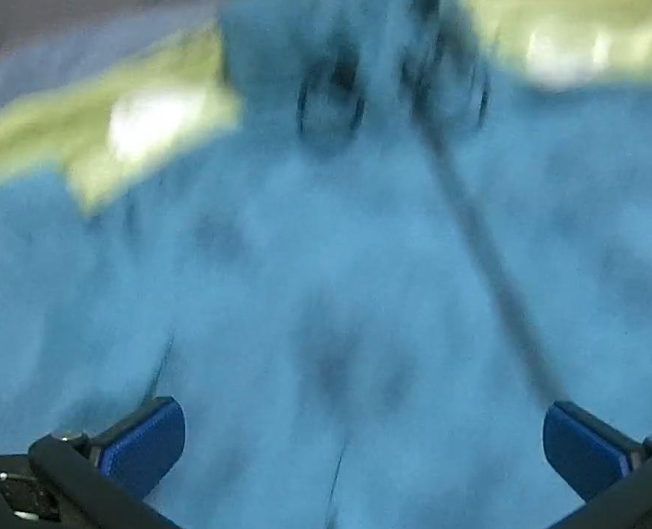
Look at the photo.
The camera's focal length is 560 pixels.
> How far back from the spot at (191,264) is the spot at (253,16) along the optical axis?
0.103 m
> Could you estimate how far the spot at (418,328) is from the camera?
0.392 m
> Am I right that the spot at (89,138) is closer to the camera than the spot at (448,366), or not? True or false?
false
